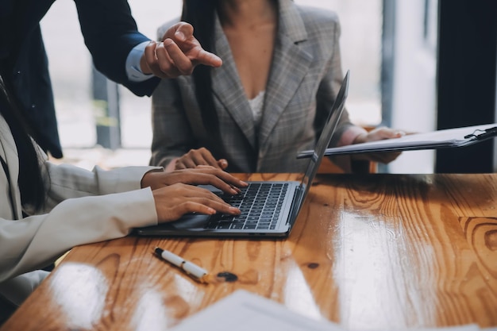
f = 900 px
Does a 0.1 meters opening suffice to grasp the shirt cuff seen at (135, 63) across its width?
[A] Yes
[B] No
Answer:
A
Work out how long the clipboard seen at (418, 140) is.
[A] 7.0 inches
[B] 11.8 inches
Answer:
B
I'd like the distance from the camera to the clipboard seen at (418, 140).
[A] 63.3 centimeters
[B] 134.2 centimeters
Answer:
B
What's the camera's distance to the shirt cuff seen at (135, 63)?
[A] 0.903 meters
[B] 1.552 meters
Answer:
B
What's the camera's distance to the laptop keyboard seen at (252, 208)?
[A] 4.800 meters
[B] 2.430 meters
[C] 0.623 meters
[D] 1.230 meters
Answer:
D
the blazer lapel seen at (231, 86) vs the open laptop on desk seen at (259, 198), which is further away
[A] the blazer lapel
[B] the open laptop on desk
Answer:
A
